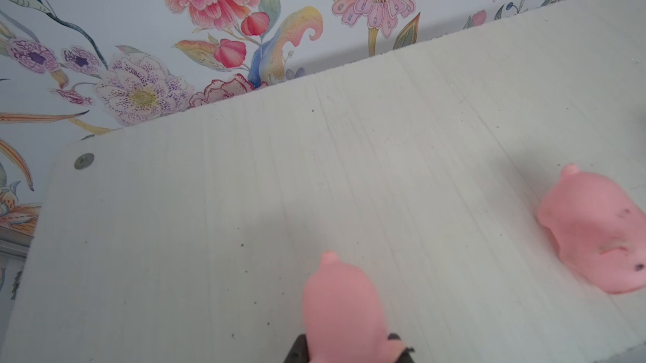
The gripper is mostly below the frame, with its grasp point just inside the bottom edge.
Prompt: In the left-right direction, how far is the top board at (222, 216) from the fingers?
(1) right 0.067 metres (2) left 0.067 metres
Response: (2) left 0.067 metres

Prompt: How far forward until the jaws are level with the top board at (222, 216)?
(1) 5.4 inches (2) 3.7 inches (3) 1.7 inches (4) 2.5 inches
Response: (4) 2.5 inches

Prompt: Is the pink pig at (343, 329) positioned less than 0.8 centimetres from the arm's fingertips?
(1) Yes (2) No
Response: (2) No

